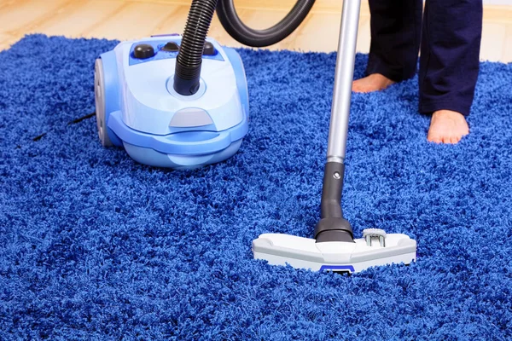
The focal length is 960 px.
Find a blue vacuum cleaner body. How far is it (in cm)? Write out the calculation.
Pixel: (168, 110)
Opposite edges: (95, 88), (248, 118)
Size in the image = sqrt((248 - 95)^2 + (118 - 88)^2) = 156 px
Real size ≈ 30.4 cm
Distance = focal length * real size / size in the image = 960 * 30.4 / 156 = 187.1 cm
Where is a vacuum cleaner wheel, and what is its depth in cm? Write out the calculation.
Pixel: (101, 103)
Opposite edges: (96, 59), (104, 146)
Size in the image = sqrt((104 - 96)^2 + (146 - 59)^2) = 87 px
Real size ≈ 17.8 cm
Distance = focal length * real size / size in the image = 960 * 17.8 / 87 = 196.4 cm
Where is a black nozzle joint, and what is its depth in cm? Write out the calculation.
Pixel: (333, 207)
Opposite edges: (333, 162), (333, 240)
Size in the image = 240 - 162 = 78 px
Real size ≈ 13.7 cm
Distance = focal length * real size / size in the image = 960 * 13.7 / 78 = 168.6 cm
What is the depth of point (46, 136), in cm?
205.4
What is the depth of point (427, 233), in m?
1.724
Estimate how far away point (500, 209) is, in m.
1.790
